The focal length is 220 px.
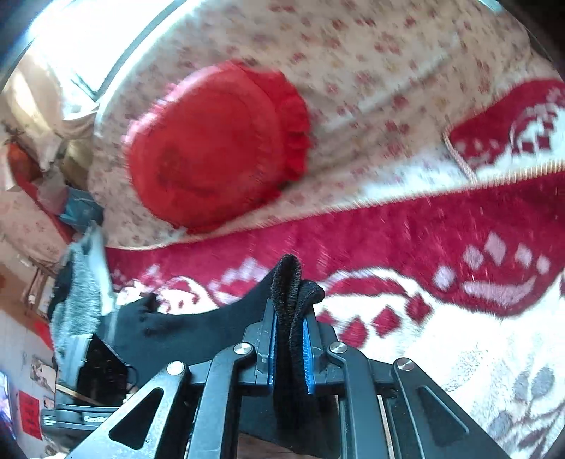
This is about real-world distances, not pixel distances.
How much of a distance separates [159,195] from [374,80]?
1.529 ft

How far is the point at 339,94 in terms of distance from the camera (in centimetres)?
29.6

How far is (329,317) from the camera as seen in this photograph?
17.7cm

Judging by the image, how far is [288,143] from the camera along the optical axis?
1.075 ft

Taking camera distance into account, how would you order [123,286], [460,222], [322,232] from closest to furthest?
[460,222] < [322,232] < [123,286]

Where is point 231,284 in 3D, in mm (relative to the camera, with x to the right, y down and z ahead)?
(-64, 43, 260)

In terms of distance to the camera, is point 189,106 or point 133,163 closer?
point 189,106

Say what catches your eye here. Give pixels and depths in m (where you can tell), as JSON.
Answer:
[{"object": "red round frilled cushion", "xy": [215, 148], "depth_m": 0.313}, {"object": "pants", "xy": [291, 282]}, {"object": "floral sheet", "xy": [388, 64]}, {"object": "blanket", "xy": [424, 240], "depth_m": 0.166}]

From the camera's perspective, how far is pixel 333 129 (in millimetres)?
327

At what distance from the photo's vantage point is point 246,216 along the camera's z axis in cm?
40.0

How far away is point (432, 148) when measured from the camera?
0.913ft

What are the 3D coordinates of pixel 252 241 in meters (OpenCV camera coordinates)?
(-0.043, -0.010, 0.294)

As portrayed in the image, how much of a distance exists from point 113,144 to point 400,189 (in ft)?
2.734

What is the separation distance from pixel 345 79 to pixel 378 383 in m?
0.415

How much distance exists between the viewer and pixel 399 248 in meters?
0.176

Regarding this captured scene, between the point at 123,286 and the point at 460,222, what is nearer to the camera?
the point at 460,222

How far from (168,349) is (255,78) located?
1.344 feet

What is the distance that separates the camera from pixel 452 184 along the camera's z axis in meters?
0.206
